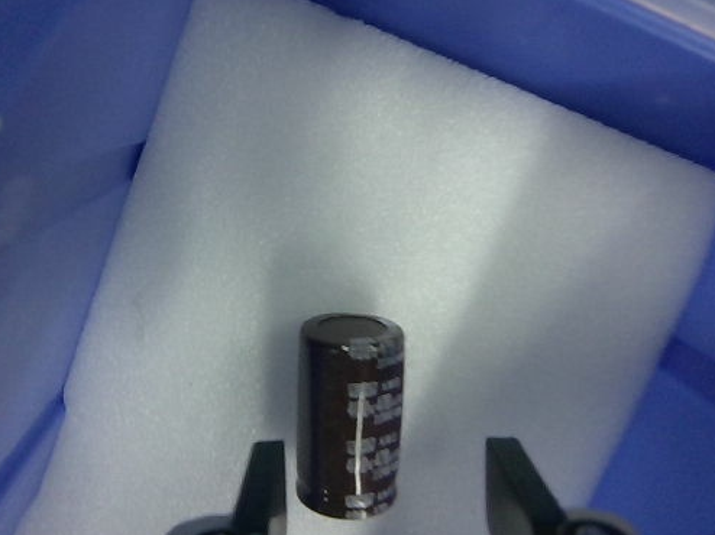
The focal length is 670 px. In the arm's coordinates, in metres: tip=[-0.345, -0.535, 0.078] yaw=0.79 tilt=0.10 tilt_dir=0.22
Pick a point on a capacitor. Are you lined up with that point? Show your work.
Capacitor: at (352, 353)
Spot straight below the gripper: (371, 432)
Gap right in the image ≈ -0.006 m
Gap up in the image ≈ 0.023 m
Image right, in the arm's axes = (cos(yaw), sin(yaw)) = (cos(0.79), sin(0.79)) = (0.704, 0.710)
Image up, in the arm's axes = (-sin(yaw), cos(yaw)) = (-0.710, 0.704)
Move = gap right × image right + gap up × image up = -0.006 × (0.704, 0.710) + 0.023 × (-0.710, 0.704) = (-0.021, 0.012) m
New position = tip + move = (-0.345, -0.535) + (-0.021, 0.012) = (-0.366, -0.523) m
Distance to move = √((-0.021)² + 0.012²) = 0.024 m
Lined up (within 0.02 m)? 0.024 ≥ 0.02, so no
